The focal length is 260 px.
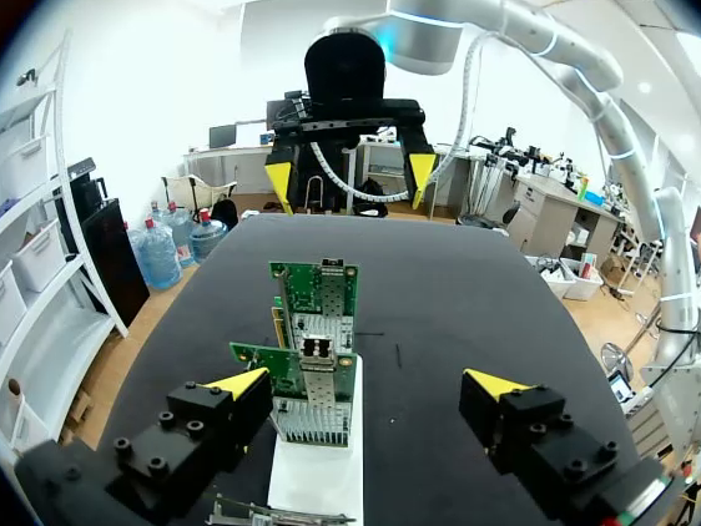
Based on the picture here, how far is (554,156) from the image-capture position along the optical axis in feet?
6.913

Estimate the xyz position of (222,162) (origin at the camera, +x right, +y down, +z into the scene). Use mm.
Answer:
(-1614, -1273, 2854)

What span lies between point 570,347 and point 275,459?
0.437 meters

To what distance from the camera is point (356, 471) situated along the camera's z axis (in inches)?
6.89

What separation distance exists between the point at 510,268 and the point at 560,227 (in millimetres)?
1638

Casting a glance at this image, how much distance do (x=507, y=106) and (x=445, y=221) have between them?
157.6 centimetres

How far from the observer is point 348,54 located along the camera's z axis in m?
0.168

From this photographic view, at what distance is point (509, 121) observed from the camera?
2223 mm

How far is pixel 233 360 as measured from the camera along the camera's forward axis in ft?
0.908

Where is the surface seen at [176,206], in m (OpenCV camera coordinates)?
(-1.419, -0.478, 1.763)

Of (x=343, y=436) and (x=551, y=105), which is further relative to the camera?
(x=551, y=105)

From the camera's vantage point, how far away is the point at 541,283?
0.435 meters

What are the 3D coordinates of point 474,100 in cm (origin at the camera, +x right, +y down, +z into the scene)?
(129.4, -178.0, 219.4)

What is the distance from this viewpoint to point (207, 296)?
0.372 m

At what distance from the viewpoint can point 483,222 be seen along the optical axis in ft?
5.391

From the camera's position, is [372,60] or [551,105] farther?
[551,105]

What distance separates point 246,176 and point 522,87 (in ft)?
11.309

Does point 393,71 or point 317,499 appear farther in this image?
point 393,71

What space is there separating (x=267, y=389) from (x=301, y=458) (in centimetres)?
14.8

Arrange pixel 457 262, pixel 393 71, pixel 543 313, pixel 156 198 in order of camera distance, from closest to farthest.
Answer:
pixel 543 313
pixel 457 262
pixel 156 198
pixel 393 71

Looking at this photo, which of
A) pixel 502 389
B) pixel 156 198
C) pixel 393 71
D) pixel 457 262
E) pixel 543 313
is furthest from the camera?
pixel 393 71

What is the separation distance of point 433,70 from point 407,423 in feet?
1.426

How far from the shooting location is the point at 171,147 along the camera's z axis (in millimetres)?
1911
